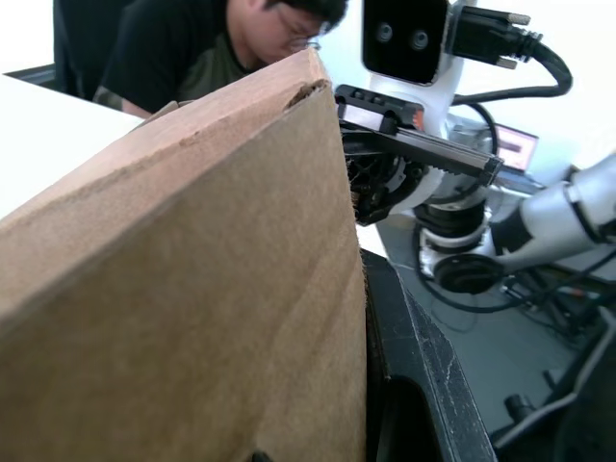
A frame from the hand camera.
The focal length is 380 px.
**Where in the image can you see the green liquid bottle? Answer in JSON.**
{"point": null}

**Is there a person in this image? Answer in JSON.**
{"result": true}

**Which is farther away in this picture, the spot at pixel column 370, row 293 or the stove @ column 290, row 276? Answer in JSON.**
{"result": null}

